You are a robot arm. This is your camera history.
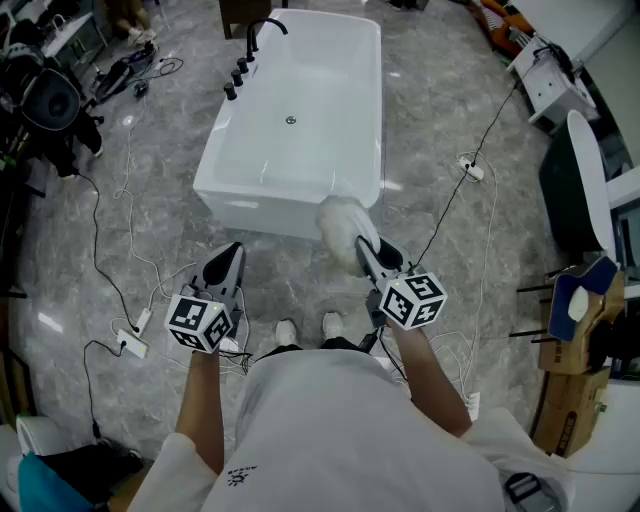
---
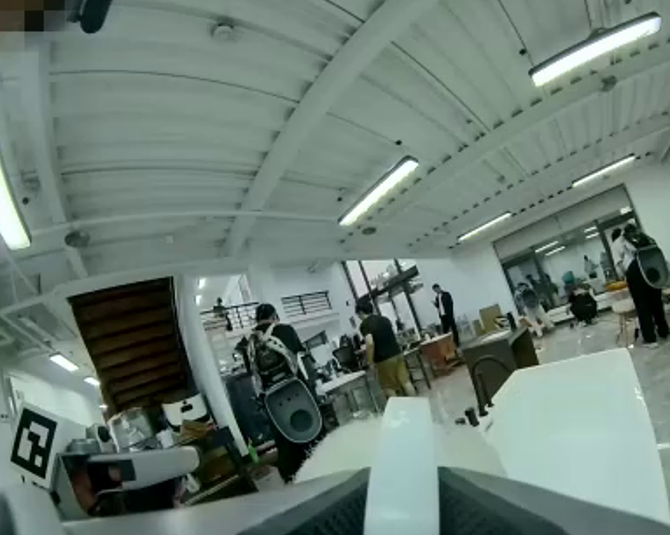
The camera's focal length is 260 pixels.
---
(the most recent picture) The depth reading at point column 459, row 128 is 2.5 m.
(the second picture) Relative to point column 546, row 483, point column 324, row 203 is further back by 2.9 m.
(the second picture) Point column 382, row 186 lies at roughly 2.7 m from the camera.
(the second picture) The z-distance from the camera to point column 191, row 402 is 3.1 m.
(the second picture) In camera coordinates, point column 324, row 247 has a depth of 4.4 m.
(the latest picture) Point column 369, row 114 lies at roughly 2.2 m from the camera.
